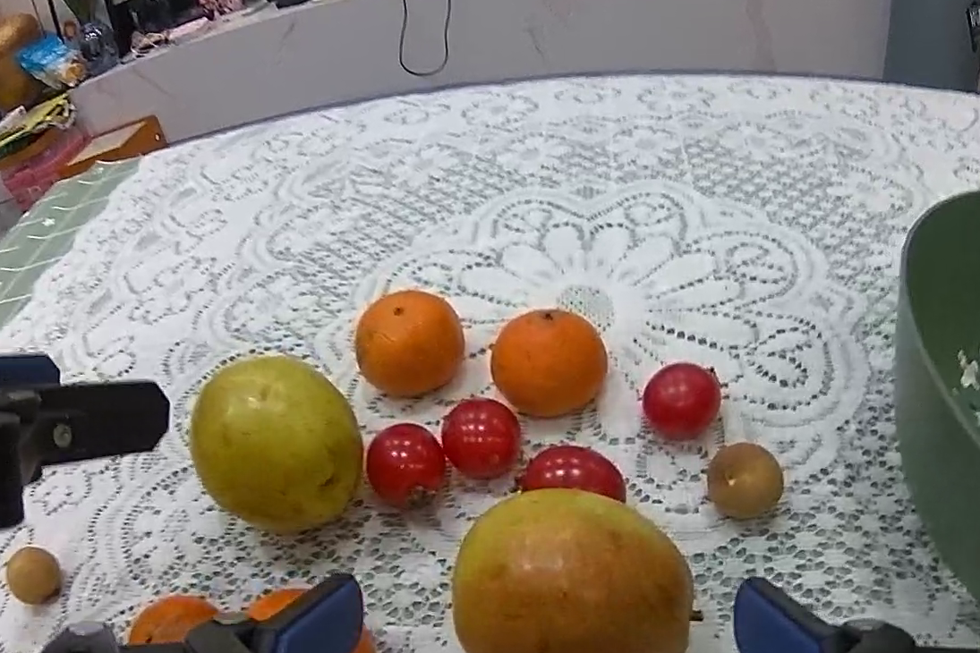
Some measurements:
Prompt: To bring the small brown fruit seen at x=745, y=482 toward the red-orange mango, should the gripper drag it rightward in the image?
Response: no

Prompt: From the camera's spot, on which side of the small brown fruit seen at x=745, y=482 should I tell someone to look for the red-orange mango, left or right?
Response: left

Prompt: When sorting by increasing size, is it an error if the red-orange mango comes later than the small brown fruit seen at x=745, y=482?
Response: no

